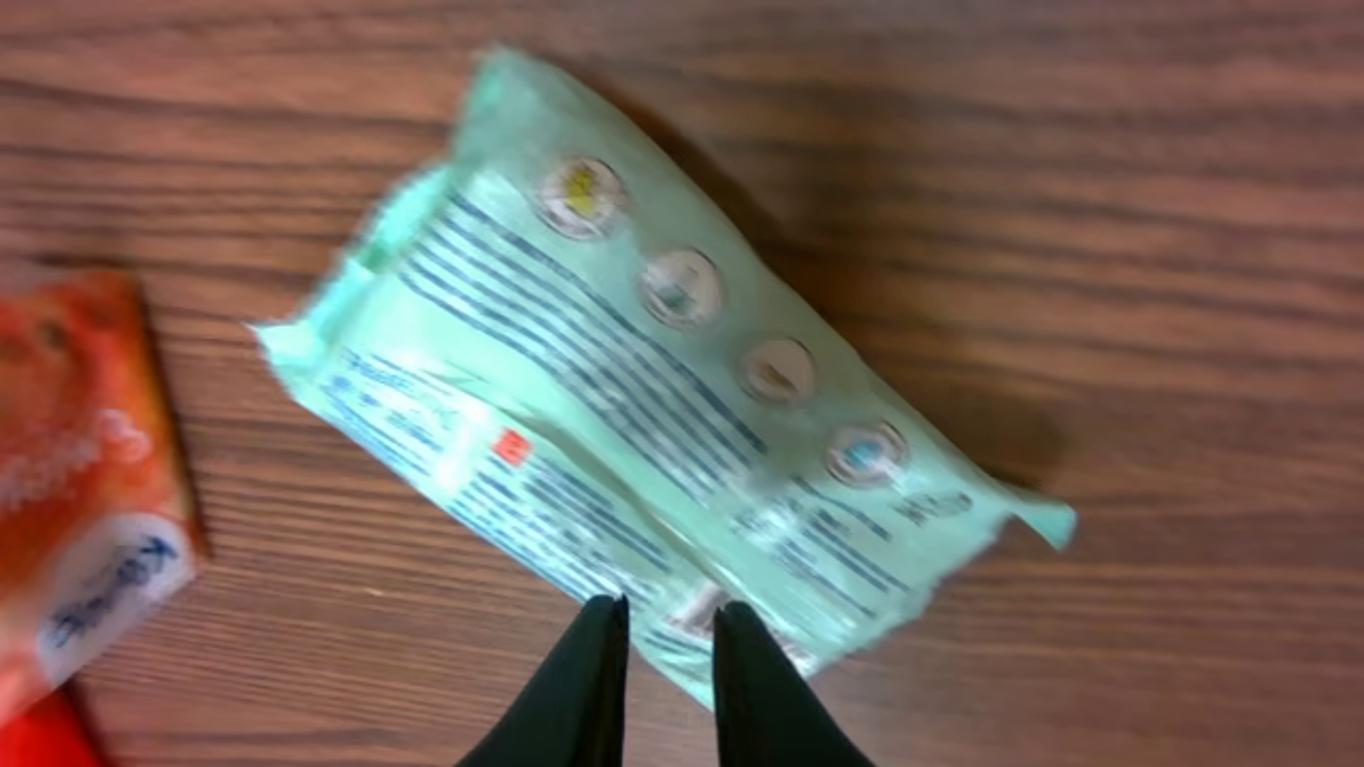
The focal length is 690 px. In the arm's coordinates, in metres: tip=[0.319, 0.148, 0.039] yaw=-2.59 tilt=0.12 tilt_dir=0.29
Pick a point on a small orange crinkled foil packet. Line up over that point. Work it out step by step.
Small orange crinkled foil packet: pixel (101, 542)
Going straight down, the gripper lands at: (694, 522)
Gap right in the image ≈ -0.121 m
Gap up in the image ≈ -0.016 m
Image right, in the arm's axes = (cos(yaw), sin(yaw)) = (cos(-2.59), sin(-2.59)) = (-0.852, -0.524)
Image up, in the arm's axes = (-sin(yaw), cos(yaw)) = (0.524, -0.852)
Move = gap right × image right + gap up × image up = -0.121 × (-0.852, -0.524) + (-0.016) × (0.524, -0.852) = (0.095, 0.077) m
Target = tip + move = (0.319, 0.148) + (0.095, 0.077) = (0.414, 0.225) m
Distance to move = √(0.095² + 0.077²) = 0.122 m
Lined up before moving (within 0.02 m)? 0.122 ≥ 0.02, so no
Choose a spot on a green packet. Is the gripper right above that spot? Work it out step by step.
Green packet: pixel (550, 341)
Going straight down, the gripper lands at: (694, 522)
Gap right in the image ≈ -0.023 m
Gap up in the image ≈ 0.032 m
Image right, in the arm's axes = (cos(yaw), sin(yaw)) = (cos(-2.59), sin(-2.59)) = (-0.852, -0.524)
Image up, in the arm's axes = (-sin(yaw), cos(yaw)) = (0.524, -0.852)
Move = gap right × image right + gap up × image up = -0.023 × (-0.852, -0.524) + 0.032 × (0.524, -0.852) = (0.036, -0.015) m
Target = tip + move = (0.319, 0.148) + (0.036, -0.015) = (0.355, 0.133) m
Distance to move = √(0.036² + (-0.015)²) = 0.039 m
Lined up (within 0.02 m)? 0.039 ≥ 0.02, so no
